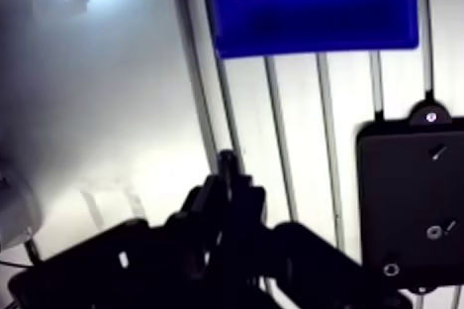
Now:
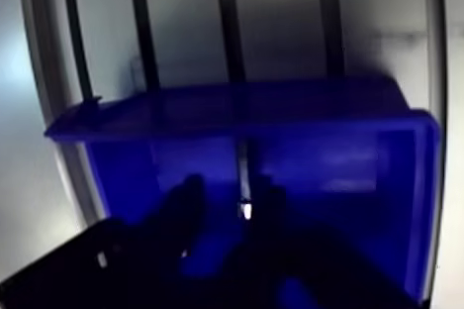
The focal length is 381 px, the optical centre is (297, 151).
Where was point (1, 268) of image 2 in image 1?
[84, 119]
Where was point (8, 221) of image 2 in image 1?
[107, 62]
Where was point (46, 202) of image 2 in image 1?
[153, 31]
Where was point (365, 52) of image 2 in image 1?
out of view
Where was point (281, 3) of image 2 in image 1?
out of view
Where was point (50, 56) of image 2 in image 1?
out of view
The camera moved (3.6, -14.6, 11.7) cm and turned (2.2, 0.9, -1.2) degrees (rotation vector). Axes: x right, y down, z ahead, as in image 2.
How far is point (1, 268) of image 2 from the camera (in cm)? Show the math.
Same point in image 1: (84, 119)
Lens distortion: too large to triangulate
Estimated depth ≈ 28.2 cm
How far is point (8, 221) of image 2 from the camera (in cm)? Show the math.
Same point in image 1: (107, 62)
Lens distortion: too large to triangulate
Estimated depth ≈ 24.9 cm
